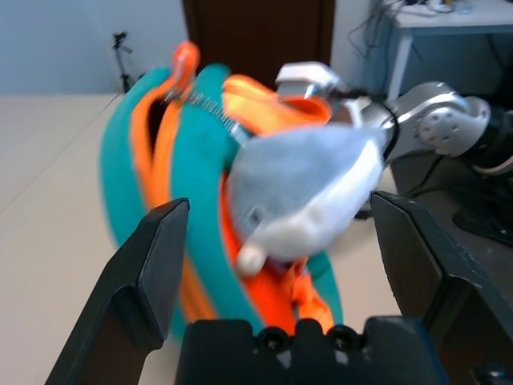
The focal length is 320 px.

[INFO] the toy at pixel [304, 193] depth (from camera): 154 millimetres
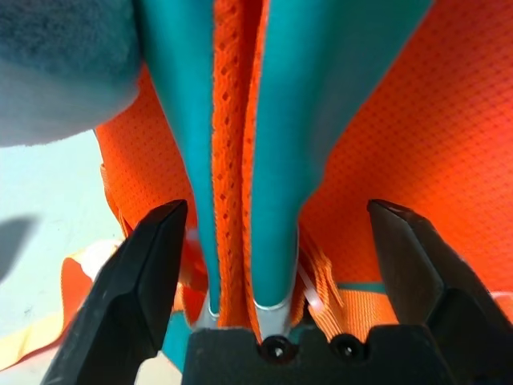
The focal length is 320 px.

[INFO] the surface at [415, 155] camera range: 112 millimetres
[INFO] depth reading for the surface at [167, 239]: 99 millimetres
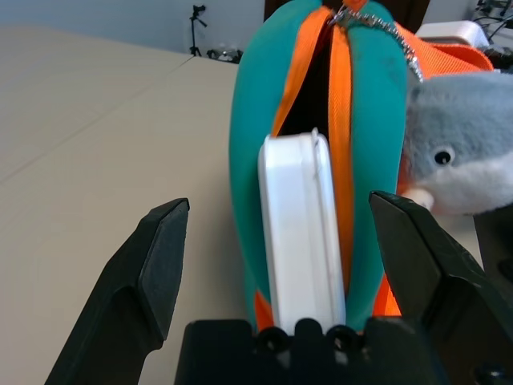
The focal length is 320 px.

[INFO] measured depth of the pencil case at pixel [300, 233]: 136 millimetres
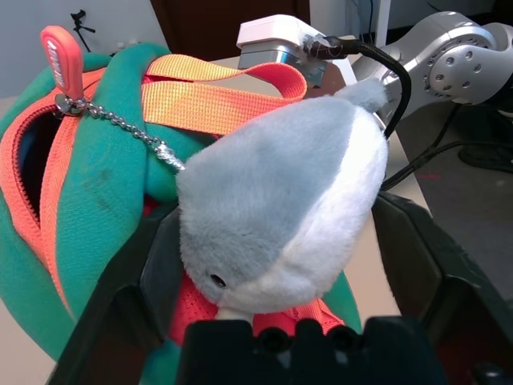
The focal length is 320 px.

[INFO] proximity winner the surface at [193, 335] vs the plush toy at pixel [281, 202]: The surface at [193, 335]
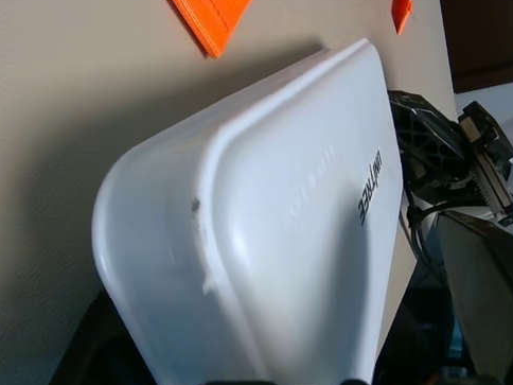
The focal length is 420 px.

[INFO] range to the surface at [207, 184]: 71 millimetres
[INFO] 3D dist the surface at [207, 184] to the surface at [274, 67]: 127 millimetres
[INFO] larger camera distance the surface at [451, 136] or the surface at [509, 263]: The surface at [451, 136]
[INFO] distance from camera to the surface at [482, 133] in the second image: 102 millimetres
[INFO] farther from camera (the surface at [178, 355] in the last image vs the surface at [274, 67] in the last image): The surface at [274, 67] in the last image
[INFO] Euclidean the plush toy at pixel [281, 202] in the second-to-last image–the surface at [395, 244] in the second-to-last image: 38 millimetres
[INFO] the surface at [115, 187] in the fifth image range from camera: 79 millimetres
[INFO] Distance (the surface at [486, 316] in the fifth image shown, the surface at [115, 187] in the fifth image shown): 80 millimetres
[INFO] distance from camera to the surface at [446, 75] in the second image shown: 97 millimetres
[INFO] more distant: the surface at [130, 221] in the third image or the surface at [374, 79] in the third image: The surface at [130, 221] in the third image
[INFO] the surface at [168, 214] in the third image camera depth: 105 millimetres
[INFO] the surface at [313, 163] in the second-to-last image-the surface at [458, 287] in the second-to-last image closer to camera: The surface at [458, 287] in the second-to-last image
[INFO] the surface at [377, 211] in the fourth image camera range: 112 millimetres
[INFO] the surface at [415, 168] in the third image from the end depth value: 151 millimetres
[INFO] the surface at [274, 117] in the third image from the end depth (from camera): 162 millimetres
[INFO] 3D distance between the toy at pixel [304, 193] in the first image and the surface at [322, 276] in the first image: 138 millimetres
